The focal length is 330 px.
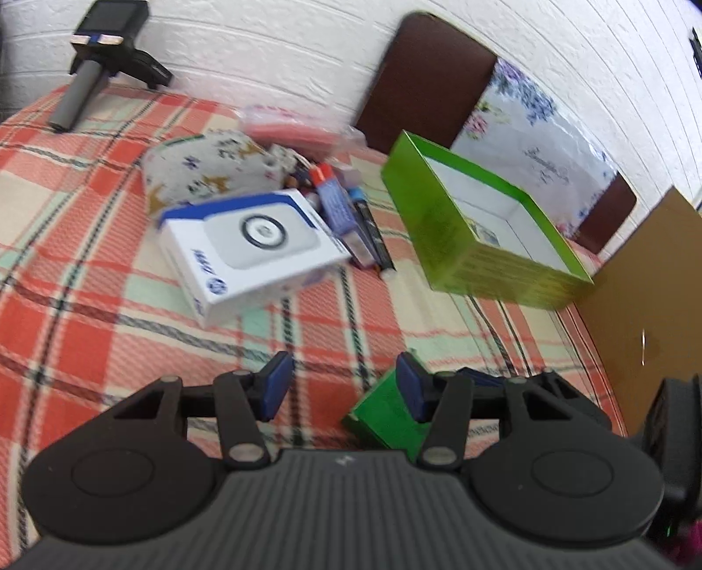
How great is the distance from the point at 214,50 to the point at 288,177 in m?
0.29

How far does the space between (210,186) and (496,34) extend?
1.642 ft

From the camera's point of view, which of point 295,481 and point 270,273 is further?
point 270,273

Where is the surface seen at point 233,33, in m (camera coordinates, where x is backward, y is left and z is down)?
(-0.346, 0.154, -0.353)

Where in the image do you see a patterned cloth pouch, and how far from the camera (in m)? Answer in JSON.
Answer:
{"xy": [206, 171], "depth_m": 0.216}

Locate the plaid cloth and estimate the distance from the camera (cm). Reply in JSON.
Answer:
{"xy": [132, 307], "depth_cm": 16.6}

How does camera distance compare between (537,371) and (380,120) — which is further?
(380,120)

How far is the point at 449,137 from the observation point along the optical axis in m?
0.49

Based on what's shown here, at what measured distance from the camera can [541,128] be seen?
0.48m

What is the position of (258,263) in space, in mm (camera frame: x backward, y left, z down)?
(-191, 50, -11)

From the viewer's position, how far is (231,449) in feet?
0.20

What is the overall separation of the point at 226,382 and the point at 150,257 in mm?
147

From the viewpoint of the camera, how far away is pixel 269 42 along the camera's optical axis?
368mm

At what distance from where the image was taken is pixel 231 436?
0.07 meters

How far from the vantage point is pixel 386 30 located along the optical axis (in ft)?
1.22

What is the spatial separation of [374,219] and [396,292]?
9.7cm

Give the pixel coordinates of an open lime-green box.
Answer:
(483,228)

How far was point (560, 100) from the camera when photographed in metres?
0.46

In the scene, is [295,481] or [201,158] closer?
[295,481]

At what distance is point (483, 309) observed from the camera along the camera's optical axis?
31.5 cm
